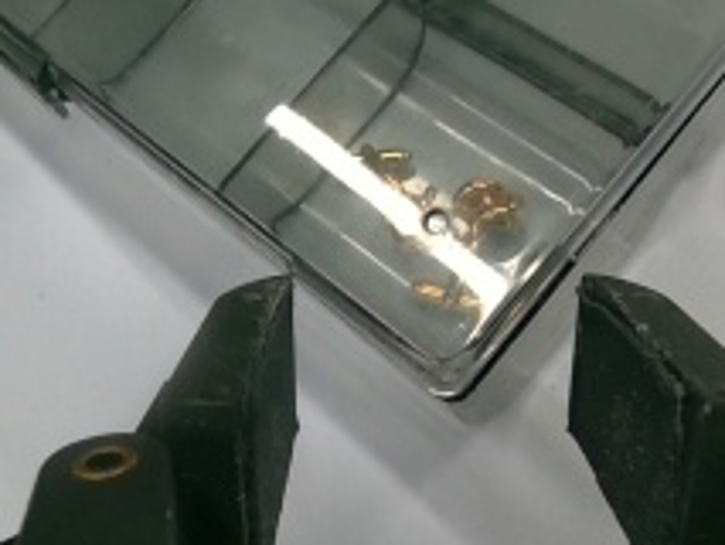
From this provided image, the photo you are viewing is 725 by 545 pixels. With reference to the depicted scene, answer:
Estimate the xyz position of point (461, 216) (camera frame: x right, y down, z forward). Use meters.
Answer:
(0.020, -0.011, 0.148)

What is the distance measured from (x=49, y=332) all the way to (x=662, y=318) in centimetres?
13.3

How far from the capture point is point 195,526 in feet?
0.232

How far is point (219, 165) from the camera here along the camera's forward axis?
0.166m

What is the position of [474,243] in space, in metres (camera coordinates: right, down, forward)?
(0.022, -0.006, 0.145)

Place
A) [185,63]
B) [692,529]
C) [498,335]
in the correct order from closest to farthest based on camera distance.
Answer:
[692,529], [498,335], [185,63]

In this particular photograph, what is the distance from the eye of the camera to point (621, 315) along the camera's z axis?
8.4 centimetres

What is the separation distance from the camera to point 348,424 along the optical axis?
0.466ft

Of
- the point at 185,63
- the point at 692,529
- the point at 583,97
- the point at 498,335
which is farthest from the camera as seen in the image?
the point at 185,63

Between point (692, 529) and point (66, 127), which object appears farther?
point (66, 127)

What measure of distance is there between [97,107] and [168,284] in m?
0.049

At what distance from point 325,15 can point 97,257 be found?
75 mm

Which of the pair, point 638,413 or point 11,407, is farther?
point 11,407

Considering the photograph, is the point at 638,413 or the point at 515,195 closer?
the point at 638,413

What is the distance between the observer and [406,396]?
0.462 feet

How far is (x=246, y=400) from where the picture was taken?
72 mm

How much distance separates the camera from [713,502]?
70 mm

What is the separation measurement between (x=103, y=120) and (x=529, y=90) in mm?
83

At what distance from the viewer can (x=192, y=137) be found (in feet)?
0.558

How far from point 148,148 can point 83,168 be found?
0.070m

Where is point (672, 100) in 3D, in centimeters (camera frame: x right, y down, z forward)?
(6.2, -3.4, 14.7)

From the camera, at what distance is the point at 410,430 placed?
0.139m
